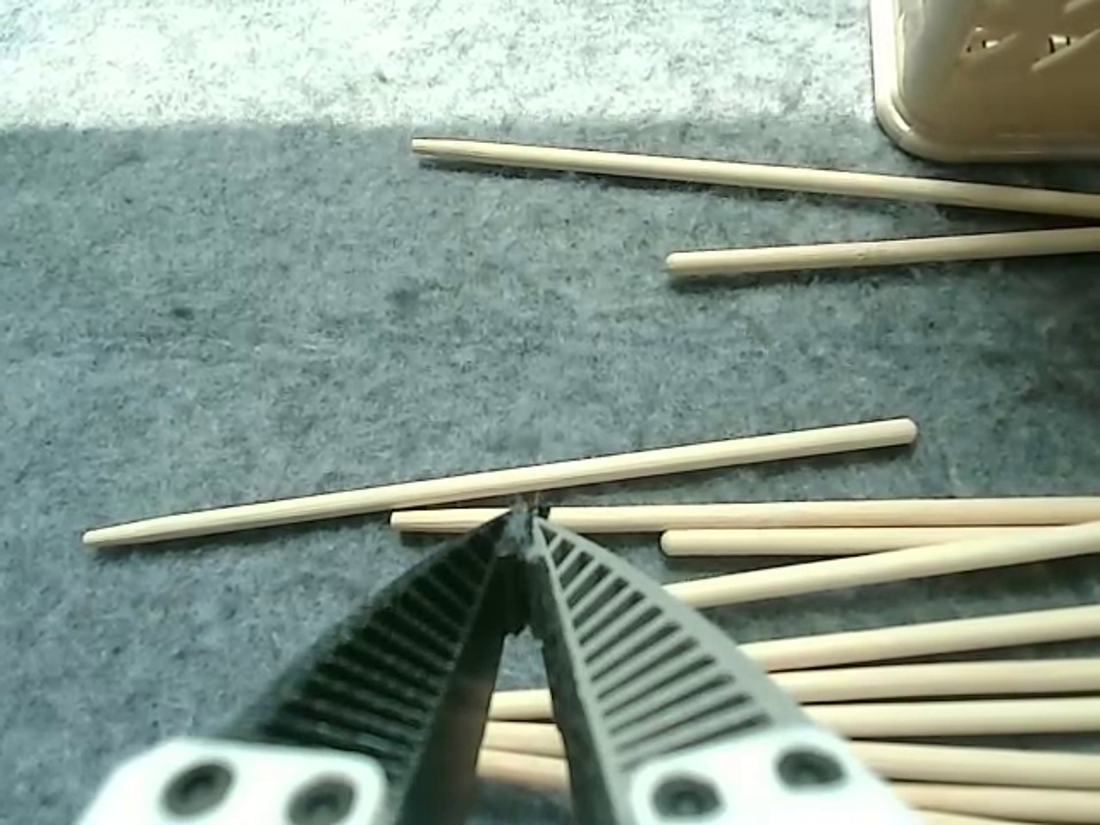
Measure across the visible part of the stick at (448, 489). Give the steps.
Real size ≈ 19.3 cm
Edge pixels: (82, 537), (916, 429)
Size in the image = sqrt((916 - 82)^2 + (537 - 429)^2) = 841 px
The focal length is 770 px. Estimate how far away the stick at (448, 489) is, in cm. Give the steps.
Distance = focal length * real size / size in the image = 770 * 19.3 / 841 = 17.7 cm
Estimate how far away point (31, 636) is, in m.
0.180
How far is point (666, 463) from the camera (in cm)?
17.2
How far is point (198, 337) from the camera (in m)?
0.208
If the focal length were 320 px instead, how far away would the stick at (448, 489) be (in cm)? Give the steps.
Distance = focal length * real size / size in the image = 320 * 19.3 / 841 = 7.3 cm
